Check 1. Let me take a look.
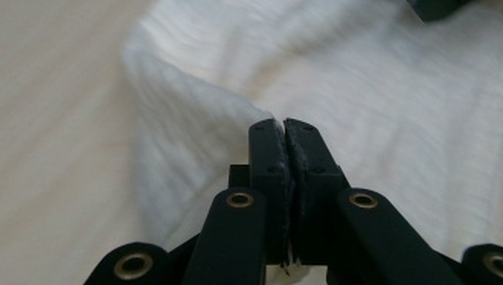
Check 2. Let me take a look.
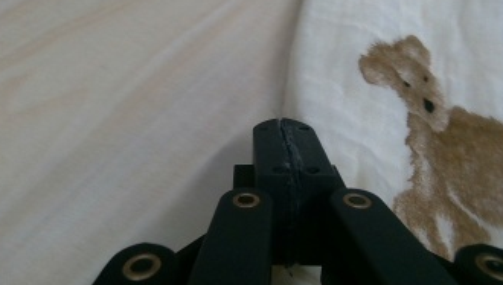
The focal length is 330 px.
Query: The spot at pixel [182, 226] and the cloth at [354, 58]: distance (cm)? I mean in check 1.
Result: Estimated: 13.5 centimeters.
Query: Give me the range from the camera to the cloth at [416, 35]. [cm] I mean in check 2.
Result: The depth is 13.8 centimeters.
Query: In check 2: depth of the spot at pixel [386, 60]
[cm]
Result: Its depth is about 12.8 centimeters.
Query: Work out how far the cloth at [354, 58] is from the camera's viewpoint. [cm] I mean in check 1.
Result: 19.5 centimeters or so.
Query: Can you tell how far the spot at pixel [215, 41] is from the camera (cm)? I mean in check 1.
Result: Close to 20.3 centimeters.
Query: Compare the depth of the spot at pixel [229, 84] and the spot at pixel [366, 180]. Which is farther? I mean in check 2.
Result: The spot at pixel [229, 84] is farther.
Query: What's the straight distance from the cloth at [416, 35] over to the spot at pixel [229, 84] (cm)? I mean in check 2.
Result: Somewhere around 8.3 centimeters.
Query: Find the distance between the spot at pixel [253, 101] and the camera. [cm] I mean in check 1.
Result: I'd say 18.2 centimeters.
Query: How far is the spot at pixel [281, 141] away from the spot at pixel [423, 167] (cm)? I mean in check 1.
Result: Best guess: 9.6 centimeters.
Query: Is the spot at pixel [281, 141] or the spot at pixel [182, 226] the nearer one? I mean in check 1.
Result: The spot at pixel [281, 141], by the look of it.
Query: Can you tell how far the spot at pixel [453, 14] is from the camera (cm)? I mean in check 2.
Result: I'd estimate 14.5 centimeters.
